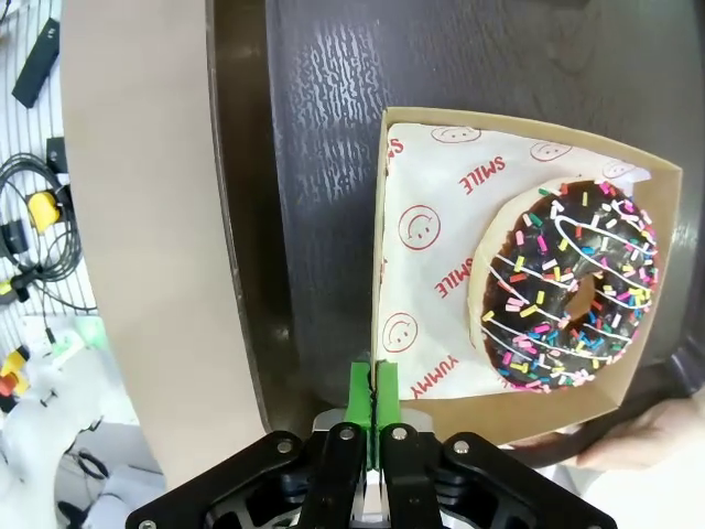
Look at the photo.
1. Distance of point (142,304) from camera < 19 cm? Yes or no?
No.
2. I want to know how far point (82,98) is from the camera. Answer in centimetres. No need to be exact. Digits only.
34
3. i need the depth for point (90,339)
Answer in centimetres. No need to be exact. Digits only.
60
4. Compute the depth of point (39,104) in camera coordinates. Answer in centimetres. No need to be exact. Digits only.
47
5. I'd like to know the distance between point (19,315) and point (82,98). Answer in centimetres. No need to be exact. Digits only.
53
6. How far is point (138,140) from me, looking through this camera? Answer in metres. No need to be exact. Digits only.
0.36
